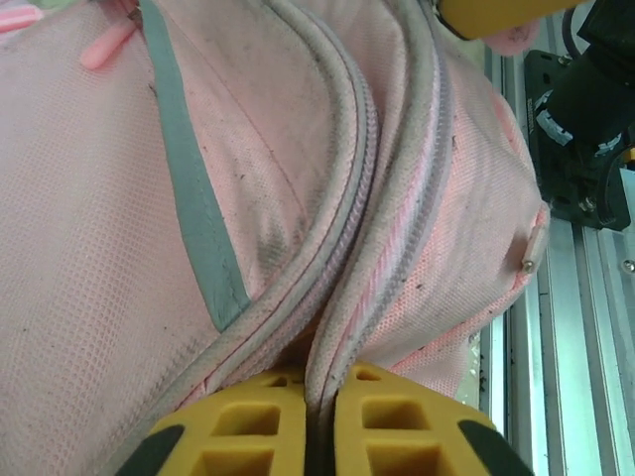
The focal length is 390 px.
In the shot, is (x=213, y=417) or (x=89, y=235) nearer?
(x=213, y=417)

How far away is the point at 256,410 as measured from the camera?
0.235 feet

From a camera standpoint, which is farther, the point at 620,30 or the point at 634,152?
the point at 634,152

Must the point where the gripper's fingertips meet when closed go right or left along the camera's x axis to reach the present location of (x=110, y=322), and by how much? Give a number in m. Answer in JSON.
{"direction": "left", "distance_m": 0.058}

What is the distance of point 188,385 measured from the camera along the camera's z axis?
0.251ft

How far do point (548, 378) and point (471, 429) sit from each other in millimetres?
212

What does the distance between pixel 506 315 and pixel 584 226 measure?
0.337 feet

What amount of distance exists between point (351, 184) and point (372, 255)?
1.5 centimetres

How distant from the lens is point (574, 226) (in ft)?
0.949

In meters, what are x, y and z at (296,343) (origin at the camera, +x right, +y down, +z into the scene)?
(-0.004, 0.022, 0.080)

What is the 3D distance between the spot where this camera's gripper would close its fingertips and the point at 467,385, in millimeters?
168

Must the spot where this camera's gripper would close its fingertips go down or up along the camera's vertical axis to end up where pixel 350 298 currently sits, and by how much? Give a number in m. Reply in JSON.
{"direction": "up", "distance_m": 0.023}

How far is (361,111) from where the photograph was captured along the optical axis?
0.271 feet

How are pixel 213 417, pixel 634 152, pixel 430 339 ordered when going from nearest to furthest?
pixel 213 417, pixel 430 339, pixel 634 152

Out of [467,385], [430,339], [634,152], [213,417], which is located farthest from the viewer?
[634,152]

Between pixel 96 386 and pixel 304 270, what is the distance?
0.226 feet

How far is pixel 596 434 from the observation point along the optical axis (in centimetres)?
21.6

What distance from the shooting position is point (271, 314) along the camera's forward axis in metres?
0.075

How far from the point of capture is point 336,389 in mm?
73

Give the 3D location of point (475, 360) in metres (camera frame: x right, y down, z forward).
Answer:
(0.099, 0.075, 0.237)

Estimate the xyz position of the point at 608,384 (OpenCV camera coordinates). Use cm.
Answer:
(17.7, 8.8, 23.1)

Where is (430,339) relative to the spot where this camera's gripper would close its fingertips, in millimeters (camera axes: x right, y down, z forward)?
(27, -9, 3)

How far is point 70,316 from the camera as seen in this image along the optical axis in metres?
0.107

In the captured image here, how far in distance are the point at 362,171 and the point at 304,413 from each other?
46 mm

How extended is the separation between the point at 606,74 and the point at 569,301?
0.158 metres

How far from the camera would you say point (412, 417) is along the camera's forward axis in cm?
6.9

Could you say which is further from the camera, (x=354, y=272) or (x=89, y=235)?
(x=89, y=235)
